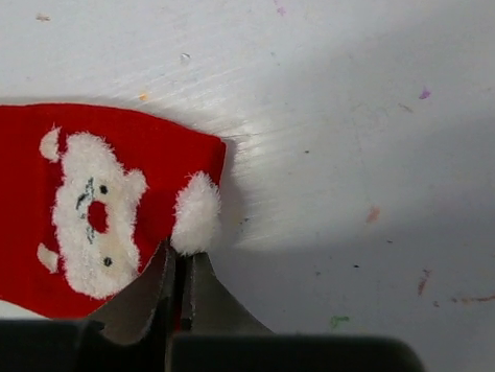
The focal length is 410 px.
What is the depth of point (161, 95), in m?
0.153
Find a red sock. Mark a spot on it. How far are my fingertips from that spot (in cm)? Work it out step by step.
Where the fingertips would meet: at (186, 252), depth ≈ 14.9 cm
Red sock: at (41, 205), depth ≈ 16.5 cm
Forward = object depth - fingertip depth = 16.5 - 14.9 = 1.6 cm
Right of the fingertips ≈ -5.9 cm
Down from the fingertips ≈ -1.7 cm
Total distance = √(forward² + right² + down²) = √(1.6² + (-5.9)² + (-1.7)²) = 6.3 cm
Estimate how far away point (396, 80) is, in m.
0.130
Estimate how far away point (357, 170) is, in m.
0.136
